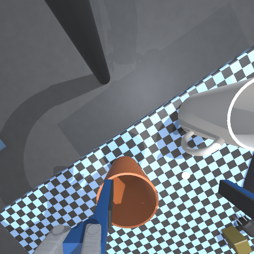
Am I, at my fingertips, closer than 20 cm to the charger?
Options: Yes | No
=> No
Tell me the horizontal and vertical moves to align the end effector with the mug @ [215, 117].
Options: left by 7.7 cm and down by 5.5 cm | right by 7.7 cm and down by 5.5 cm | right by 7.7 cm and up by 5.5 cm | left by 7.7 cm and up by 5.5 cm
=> right by 7.7 cm and up by 5.5 cm
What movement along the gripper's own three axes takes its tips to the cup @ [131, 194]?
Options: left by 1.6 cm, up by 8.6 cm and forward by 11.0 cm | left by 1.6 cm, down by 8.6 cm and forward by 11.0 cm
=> left by 1.6 cm, down by 8.6 cm and forward by 11.0 cm
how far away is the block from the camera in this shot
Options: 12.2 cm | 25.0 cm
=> 25.0 cm
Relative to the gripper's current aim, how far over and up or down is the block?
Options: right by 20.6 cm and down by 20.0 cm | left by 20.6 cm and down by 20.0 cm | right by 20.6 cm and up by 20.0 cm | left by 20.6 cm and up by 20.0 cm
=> right by 20.6 cm and down by 20.0 cm
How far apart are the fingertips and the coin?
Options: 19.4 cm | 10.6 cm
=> 19.4 cm
